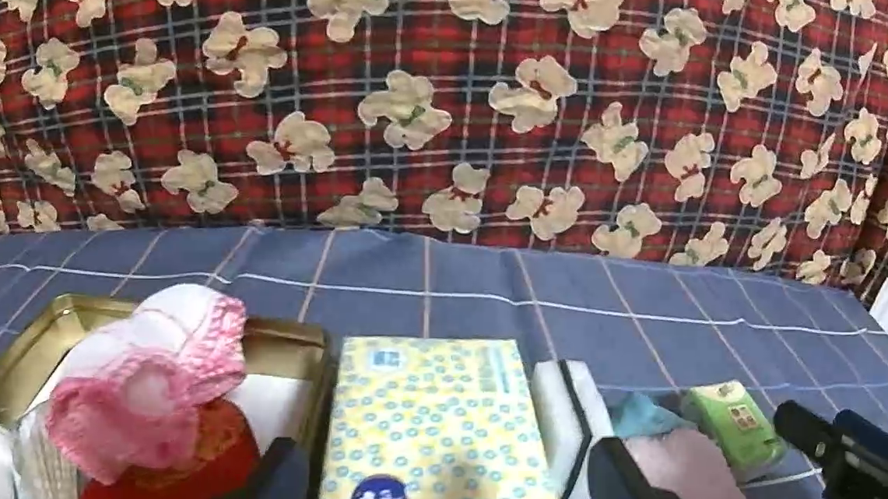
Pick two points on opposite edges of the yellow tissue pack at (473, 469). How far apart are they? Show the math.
Actual span ≈ 9.1 cm
Edge pixels: (324, 455), (554, 478)
Apparent span = √((554 − 324)² + (478 − 455)²) = 231 px
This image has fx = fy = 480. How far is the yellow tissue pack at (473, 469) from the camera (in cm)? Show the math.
Depth = focal length × actual span / apparent span = 480 × 9.1 / 231 = 18.9 cm
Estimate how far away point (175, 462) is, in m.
0.147
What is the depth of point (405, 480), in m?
0.170
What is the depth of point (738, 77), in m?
0.366
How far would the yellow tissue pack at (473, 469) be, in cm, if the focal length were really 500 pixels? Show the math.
Depth = focal length × actual span / apparent span = 500 × 9.1 / 231 = 19.7 cm
